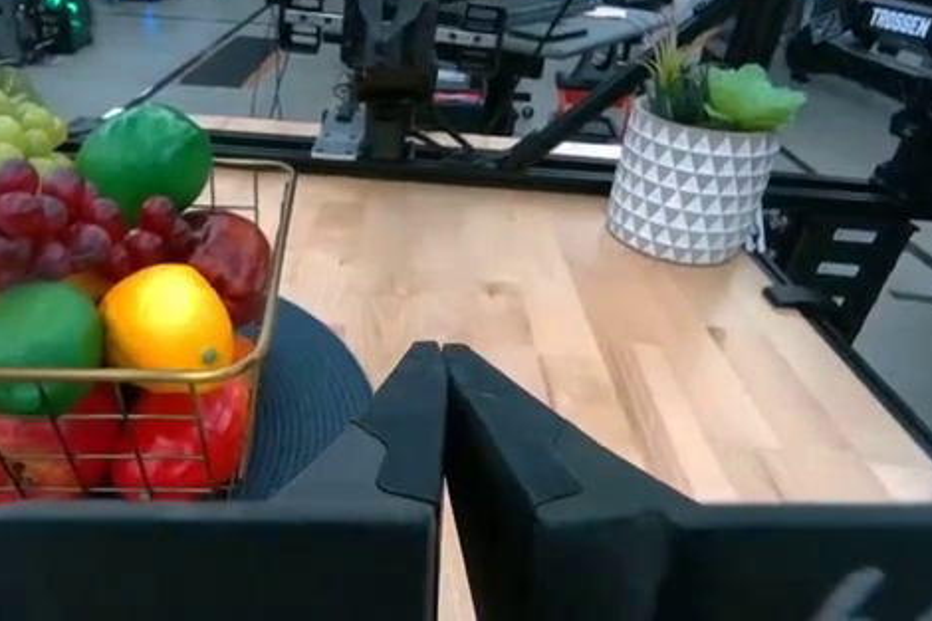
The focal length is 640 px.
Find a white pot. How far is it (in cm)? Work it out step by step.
Position in the image: (695, 171)
Opposite edges: (616, 169), (760, 207)
Apparent size = √((760 − 616)² + (207 − 169)²) = 149 px
Real size ≈ 12.8 cm
Depth = focal length × real size / apparent size = 640 × 12.8 / 149 = 55.0 cm
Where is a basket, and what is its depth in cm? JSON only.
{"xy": [42, 461], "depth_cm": 28.0}
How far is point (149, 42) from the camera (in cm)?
468.7
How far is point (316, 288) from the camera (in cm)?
51.8
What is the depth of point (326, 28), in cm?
52.2
